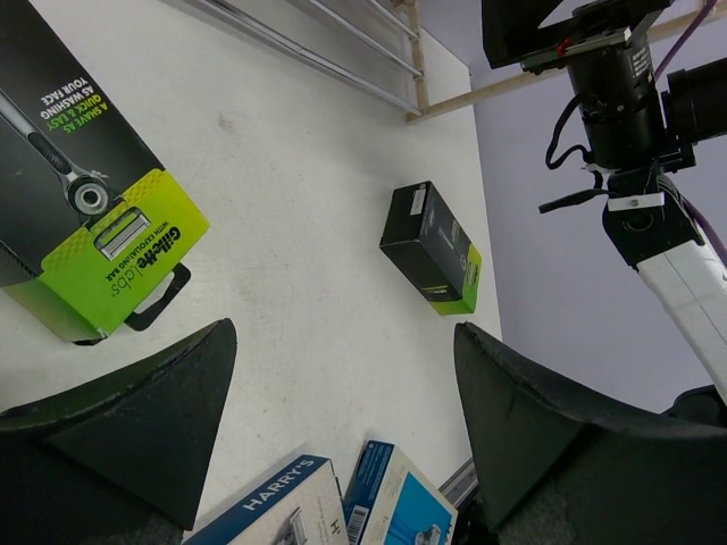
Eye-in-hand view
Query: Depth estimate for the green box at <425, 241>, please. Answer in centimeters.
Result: ~53.5 cm.
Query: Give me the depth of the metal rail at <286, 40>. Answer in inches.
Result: ~16.9 in.
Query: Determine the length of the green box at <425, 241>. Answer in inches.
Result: ~7.8 in.
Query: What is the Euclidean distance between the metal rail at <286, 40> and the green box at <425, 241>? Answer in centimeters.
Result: ~26.1 cm.
